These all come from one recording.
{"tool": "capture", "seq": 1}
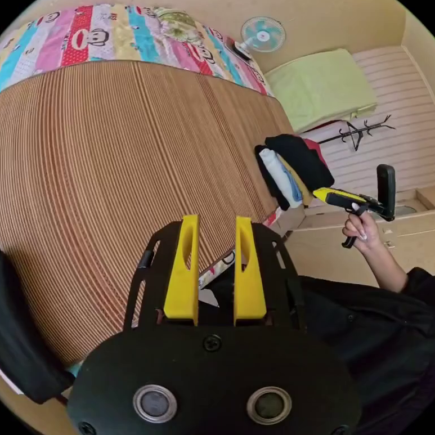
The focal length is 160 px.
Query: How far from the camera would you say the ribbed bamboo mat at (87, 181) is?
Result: Roughly 0.34 m
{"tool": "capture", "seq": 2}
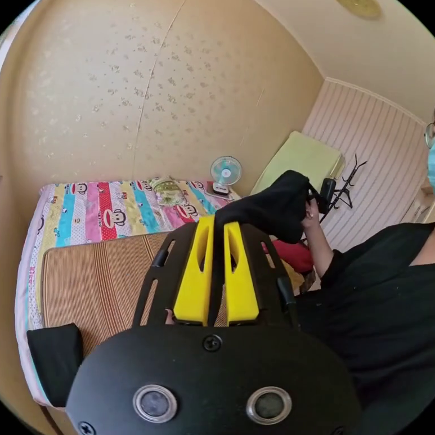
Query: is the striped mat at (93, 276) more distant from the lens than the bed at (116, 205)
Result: No
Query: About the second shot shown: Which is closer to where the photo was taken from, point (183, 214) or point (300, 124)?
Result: Point (183, 214)
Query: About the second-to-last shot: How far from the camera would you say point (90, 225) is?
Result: Roughly 0.34 m
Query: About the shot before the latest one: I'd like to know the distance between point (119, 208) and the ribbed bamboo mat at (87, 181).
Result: Roughly 0.12 m
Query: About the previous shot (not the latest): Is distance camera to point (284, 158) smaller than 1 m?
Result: Yes
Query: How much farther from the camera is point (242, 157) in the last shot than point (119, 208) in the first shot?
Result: 1.84 m
